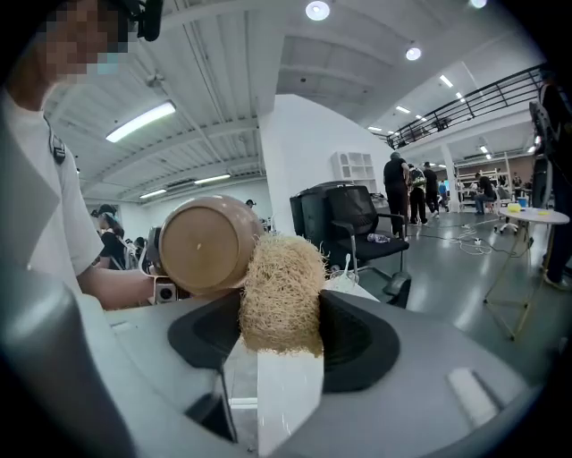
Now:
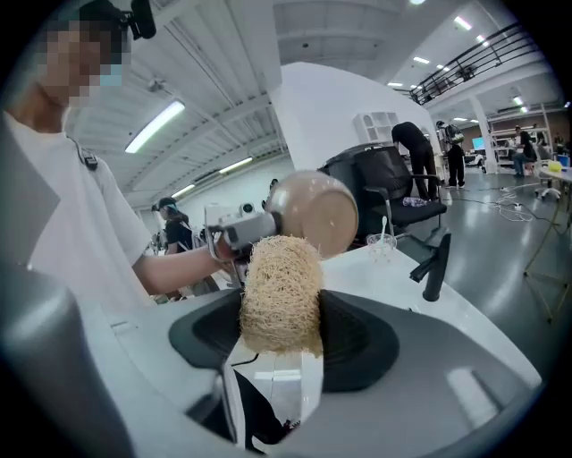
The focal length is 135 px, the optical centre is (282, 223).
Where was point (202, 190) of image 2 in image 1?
[173, 197]
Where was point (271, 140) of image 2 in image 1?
[251, 162]
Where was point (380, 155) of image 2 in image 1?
[350, 192]
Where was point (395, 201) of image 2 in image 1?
[360, 236]
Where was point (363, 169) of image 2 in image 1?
[333, 204]
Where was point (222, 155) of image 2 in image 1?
[200, 166]
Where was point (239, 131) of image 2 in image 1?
[222, 146]
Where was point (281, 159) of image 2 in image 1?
[257, 182]
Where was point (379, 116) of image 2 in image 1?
[355, 156]
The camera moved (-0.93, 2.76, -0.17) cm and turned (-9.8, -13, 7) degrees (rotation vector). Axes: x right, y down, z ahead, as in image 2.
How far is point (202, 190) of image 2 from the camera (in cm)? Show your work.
Same point in image 1: (173, 197)
Lens distortion: too large to triangulate
Depth by eye: about 471.0 cm
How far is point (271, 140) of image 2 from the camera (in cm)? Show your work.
Same point in image 1: (251, 162)
Lens distortion: too large to triangulate
Depth by eye: about 363.5 cm
